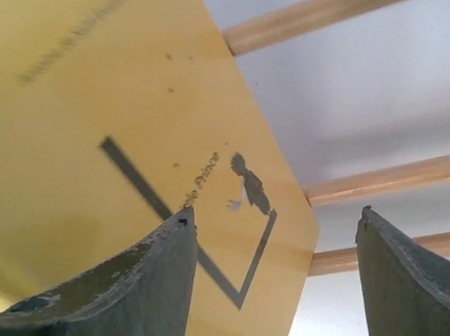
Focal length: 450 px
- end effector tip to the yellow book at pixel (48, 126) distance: 7.9 cm.
